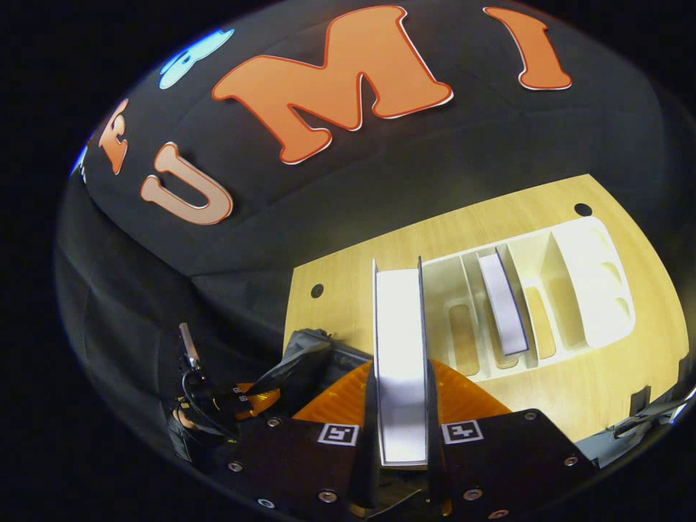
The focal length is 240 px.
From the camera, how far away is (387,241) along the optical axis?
71.2 centimetres

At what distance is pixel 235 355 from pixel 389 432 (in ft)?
3.47

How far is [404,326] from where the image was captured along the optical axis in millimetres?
144

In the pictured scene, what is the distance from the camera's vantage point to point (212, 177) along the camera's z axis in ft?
1.52

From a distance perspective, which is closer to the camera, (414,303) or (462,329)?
(414,303)

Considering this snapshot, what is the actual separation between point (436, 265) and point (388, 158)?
0.28 meters

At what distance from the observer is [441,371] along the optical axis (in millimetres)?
116

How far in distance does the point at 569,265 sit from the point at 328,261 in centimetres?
71.9

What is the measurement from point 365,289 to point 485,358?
389mm

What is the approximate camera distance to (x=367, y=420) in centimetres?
7.7

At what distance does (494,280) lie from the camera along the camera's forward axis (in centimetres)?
24.4

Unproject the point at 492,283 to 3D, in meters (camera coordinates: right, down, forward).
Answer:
(0.174, 0.031, 0.242)

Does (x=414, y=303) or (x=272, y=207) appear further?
(x=272, y=207)

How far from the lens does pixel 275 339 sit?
103.4 cm

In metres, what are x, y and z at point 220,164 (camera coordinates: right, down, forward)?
(-0.304, -0.245, 0.429)

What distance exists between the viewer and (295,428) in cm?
6.5

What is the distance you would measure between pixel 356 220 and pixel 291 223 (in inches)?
7.47

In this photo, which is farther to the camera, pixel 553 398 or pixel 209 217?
pixel 209 217

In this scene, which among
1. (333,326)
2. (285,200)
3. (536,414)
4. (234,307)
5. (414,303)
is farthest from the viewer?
(234,307)

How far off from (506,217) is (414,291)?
20.80 inches

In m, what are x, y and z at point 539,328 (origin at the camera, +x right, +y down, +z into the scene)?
(0.374, 0.154, 0.330)

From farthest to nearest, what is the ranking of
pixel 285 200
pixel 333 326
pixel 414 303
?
pixel 333 326 > pixel 285 200 > pixel 414 303

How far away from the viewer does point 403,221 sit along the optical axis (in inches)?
26.54
